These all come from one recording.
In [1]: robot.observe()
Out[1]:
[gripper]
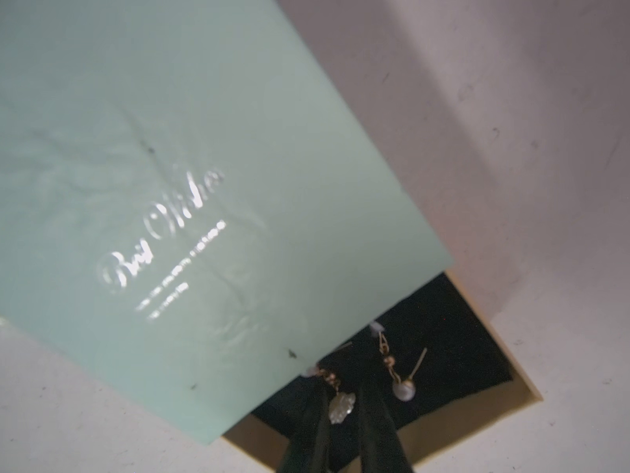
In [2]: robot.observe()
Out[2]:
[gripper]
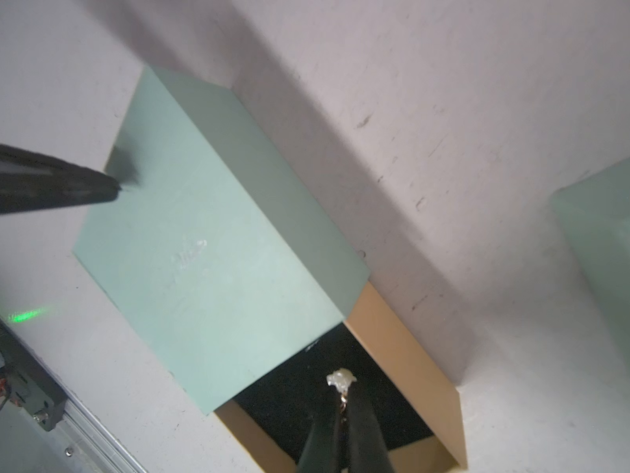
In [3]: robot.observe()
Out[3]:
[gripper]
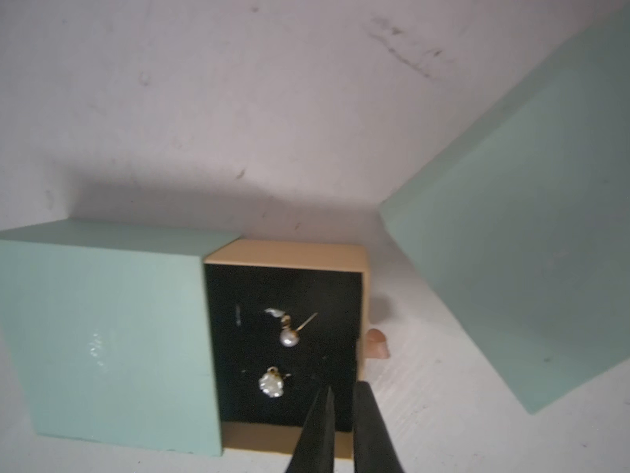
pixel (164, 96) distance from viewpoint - 4.3 inches
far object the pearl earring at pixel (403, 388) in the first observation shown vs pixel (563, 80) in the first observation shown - the pearl earring at pixel (403, 388) in the first observation shown
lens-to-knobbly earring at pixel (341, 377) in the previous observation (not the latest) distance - 4.0 inches
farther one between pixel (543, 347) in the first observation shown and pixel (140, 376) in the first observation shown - pixel (543, 347) in the first observation shown
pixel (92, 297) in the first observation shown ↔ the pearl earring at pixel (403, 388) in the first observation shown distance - 4.1 inches
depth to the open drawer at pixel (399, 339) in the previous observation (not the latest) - 3.9 inches
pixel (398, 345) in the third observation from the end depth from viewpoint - 4.0 inches
